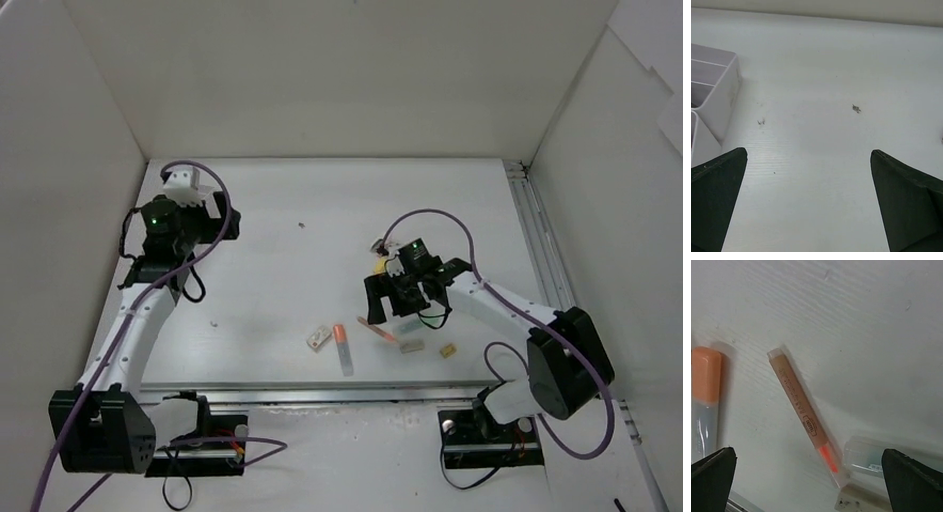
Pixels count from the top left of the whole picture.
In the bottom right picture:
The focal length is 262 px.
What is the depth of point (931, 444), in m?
0.181
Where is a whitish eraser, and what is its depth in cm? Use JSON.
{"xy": [869, 506], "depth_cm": 20.5}
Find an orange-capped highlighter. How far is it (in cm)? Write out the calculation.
Position in the image: (705, 402)
Opposite edges: (692, 403), (719, 403)
Size in pixels = 719 - 692 = 27 px
Real size ~ 2.3 cm
Distance from the camera = focal length * real size / size in pixels = 262 * 2.3 / 27 = 22.3 cm
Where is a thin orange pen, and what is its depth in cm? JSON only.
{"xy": [806, 419], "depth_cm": 19.9}
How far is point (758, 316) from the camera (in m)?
0.187
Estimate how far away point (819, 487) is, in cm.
22.7
